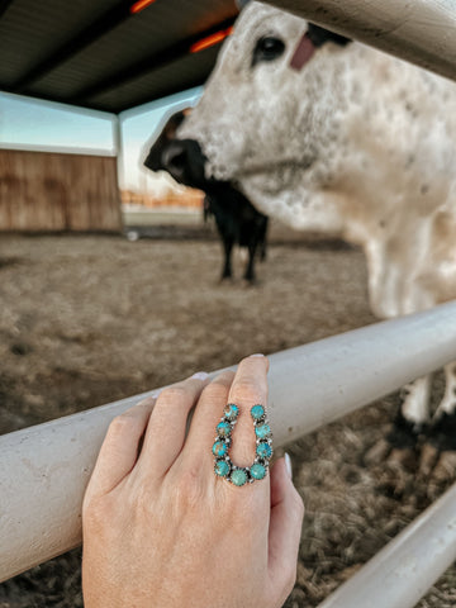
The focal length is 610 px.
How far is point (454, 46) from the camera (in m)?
0.309
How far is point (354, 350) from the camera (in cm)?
33.7
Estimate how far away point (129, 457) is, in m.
0.269
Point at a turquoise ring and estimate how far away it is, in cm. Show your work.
Position in the image: (227, 441)
Edge pixels: (238, 485), (253, 405)
Size in pixels = √((253 − 238)² + (485 − 405)²) = 81 px
Physical size ≈ 3.6 cm
Depth = focal length × physical size ÷ size in pixels = 610 × 3.6 ÷ 81 = 27.1 cm
